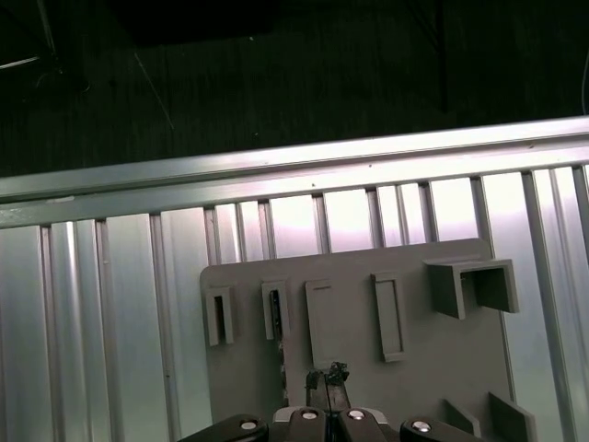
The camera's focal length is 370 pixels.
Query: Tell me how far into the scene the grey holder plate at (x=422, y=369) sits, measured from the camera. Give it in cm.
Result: 25.3 centimeters
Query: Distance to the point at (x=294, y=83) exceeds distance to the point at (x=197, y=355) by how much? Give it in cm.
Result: 83.8 centimeters
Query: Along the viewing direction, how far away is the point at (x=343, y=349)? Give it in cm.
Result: 25.2 centimeters
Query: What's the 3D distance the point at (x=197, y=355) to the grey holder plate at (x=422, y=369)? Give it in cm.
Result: 15.8 centimeters
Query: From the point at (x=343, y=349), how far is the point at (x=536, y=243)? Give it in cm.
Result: 16.3 centimeters
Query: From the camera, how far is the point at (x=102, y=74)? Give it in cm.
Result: 107.8 centimeters
